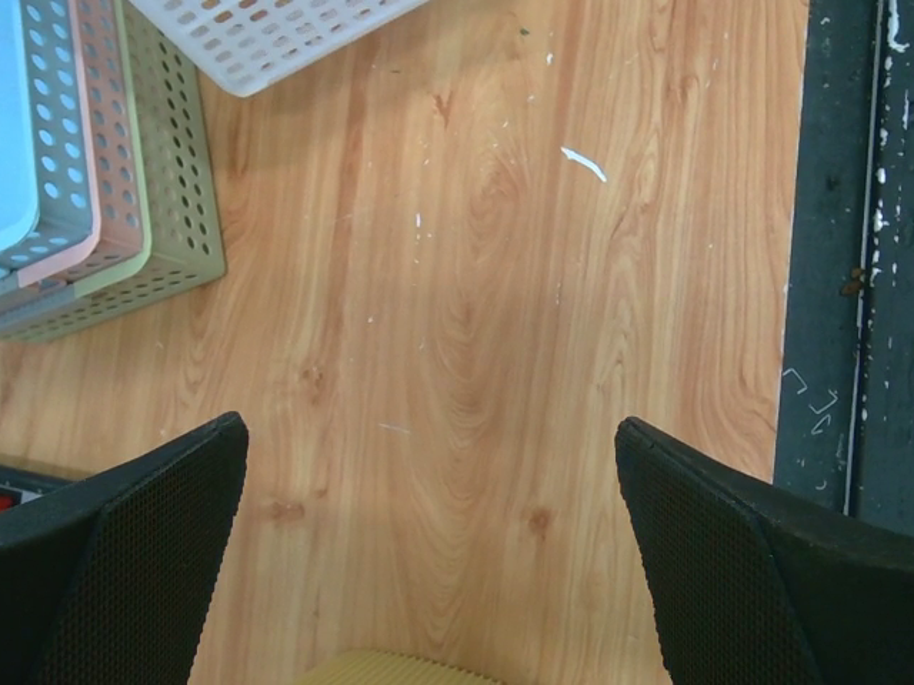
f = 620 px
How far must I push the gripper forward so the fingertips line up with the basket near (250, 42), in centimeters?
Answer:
Around 26.5 centimetres forward.
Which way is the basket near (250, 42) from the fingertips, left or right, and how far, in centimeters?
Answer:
Roughly 10.5 centimetres left for the basket near (250, 42).
